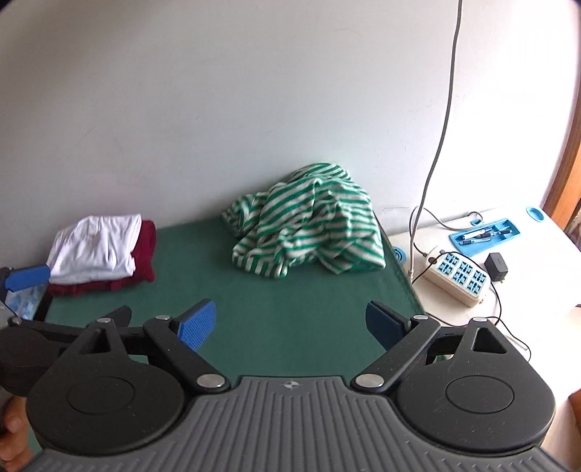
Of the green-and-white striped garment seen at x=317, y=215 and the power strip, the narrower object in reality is the power strip.
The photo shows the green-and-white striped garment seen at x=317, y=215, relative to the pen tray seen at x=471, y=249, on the left.
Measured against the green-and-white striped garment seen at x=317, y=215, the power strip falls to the right in the image.
